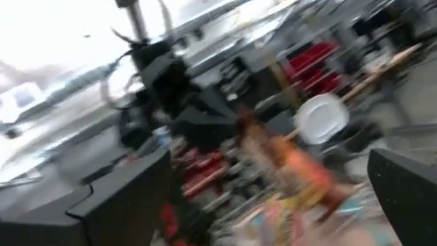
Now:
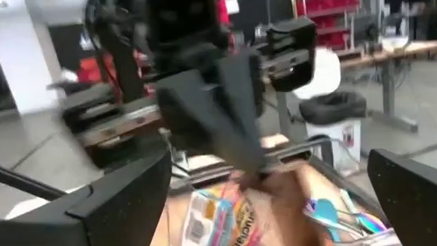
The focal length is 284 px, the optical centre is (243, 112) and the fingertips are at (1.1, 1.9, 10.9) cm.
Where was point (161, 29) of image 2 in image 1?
[166, 98]
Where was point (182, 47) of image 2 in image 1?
[179, 100]
